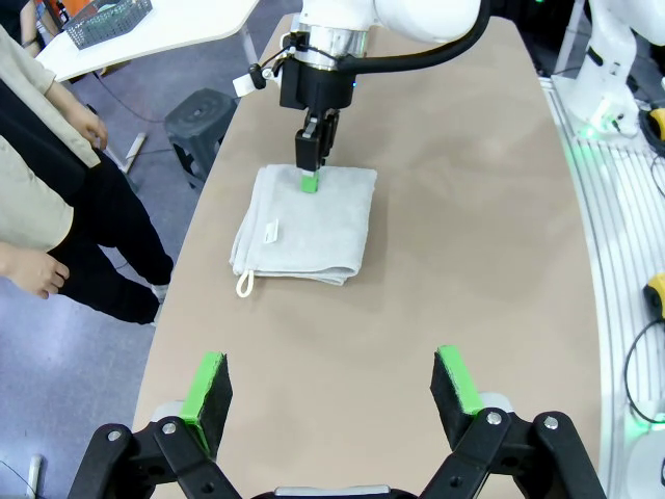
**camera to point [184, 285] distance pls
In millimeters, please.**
about 511 mm

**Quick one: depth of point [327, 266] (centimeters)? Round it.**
about 47 cm

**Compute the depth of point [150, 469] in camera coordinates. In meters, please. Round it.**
about 0.09 m

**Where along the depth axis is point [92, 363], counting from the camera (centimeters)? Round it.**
about 142 cm

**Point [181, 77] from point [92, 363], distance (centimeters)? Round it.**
about 195 cm

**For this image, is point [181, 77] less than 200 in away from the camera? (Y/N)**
Y

